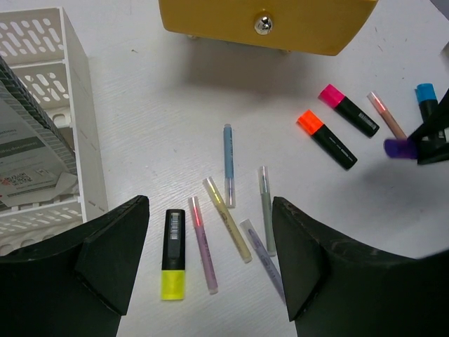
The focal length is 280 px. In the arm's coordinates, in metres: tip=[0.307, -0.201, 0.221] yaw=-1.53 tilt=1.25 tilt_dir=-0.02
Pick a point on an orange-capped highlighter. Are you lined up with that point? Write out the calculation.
Orange-capped highlighter: at (316, 128)
Going straight down, the gripper lands at: (190, 242)
Gap right in the image ~ 0.178 m
Gap up in the image ~ 0.165 m
Image right, in the arm's axes = (cos(yaw), sin(yaw)) = (cos(-1.53), sin(-1.53)) = (0.041, -0.999)
Image up, in the arm's axes = (-sin(yaw), cos(yaw)) = (0.999, 0.041)
Move = gap right * image right + gap up * image up = 0.178 * (0.041, -0.999) + 0.165 * (0.999, 0.041) = (0.172, -0.171) m
New position = tip + move = (0.307, -0.201) + (0.172, -0.171) = (0.479, -0.372) m
Distance to move = sqrt(0.172**2 + (-0.171)**2) = 0.243 m
Lined up (within 0.02 m)? 0.243 >= 0.02, so no
